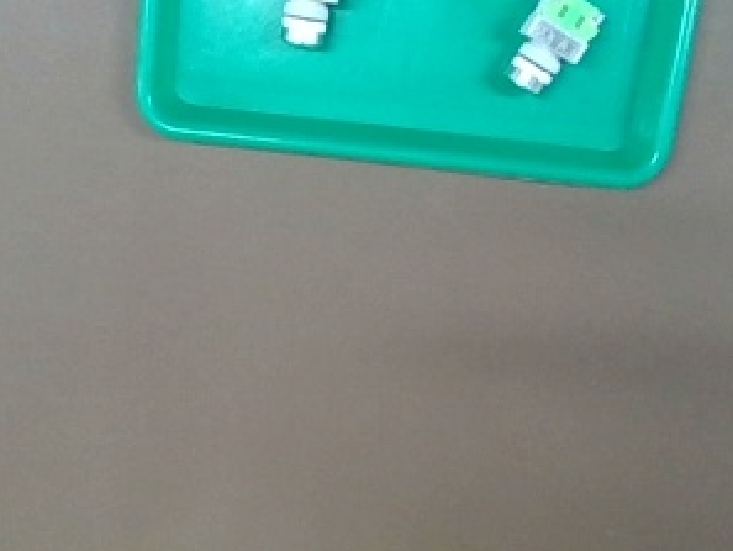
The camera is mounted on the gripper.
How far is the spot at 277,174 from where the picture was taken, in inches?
Estimated at 25 in.
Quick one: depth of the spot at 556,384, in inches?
The depth is 26 in.
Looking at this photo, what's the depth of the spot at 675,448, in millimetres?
I'd say 683 mm.
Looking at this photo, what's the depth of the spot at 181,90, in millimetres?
That's 618 mm.
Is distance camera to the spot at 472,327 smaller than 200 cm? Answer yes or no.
yes
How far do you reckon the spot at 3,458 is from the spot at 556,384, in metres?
Best guess: 0.40 m.
